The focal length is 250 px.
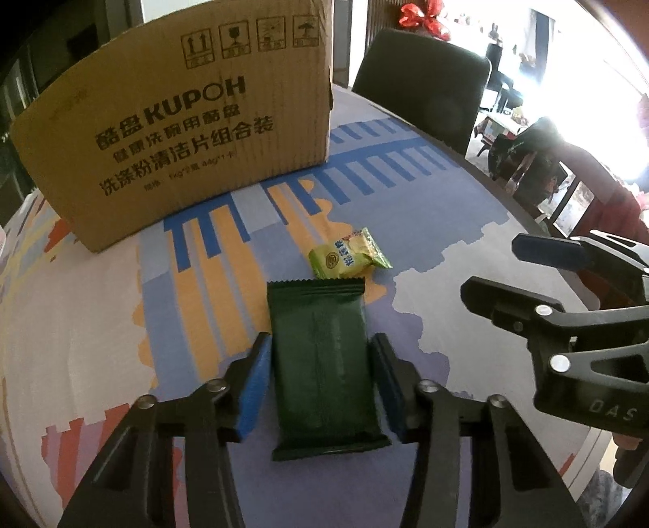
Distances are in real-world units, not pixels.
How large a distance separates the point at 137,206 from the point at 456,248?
239 millimetres

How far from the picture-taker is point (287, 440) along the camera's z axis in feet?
0.308

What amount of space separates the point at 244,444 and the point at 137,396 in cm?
7.2

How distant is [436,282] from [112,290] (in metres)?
0.230

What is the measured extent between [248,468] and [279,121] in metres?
0.209

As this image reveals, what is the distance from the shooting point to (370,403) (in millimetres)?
102

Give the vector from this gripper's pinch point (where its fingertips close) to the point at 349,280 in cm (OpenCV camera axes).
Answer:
(1.5, -3.2, 0.0)

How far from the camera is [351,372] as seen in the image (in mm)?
109

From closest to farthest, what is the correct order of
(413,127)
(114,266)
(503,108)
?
(114,266) < (413,127) < (503,108)

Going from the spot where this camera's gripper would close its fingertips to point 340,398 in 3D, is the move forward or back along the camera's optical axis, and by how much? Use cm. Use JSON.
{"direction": "back", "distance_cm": 2.8}

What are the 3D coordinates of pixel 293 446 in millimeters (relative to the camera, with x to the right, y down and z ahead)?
(-12, 76, 92)

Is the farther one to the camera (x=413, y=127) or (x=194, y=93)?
(x=413, y=127)

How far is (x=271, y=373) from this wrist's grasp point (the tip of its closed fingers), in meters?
0.032

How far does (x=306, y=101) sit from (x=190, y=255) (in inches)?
5.24

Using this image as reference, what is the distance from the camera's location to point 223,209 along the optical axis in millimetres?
176

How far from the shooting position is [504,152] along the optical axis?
0.354 meters

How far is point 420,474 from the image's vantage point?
0.143ft

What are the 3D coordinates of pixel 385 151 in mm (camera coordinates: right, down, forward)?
(63, -122, 218)

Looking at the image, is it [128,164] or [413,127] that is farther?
[413,127]

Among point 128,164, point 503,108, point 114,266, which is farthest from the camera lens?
point 503,108

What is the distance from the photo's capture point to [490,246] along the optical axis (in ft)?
0.526

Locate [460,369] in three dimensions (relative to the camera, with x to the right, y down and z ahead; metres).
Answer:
(0.077, 0.052, 0.116)

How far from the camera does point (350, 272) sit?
13.5cm

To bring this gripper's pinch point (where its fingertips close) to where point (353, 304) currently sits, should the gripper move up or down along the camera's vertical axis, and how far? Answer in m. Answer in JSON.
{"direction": "up", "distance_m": 0.020}

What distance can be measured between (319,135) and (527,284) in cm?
20.0

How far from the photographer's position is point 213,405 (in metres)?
0.067

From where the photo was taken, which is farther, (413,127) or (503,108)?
(503,108)
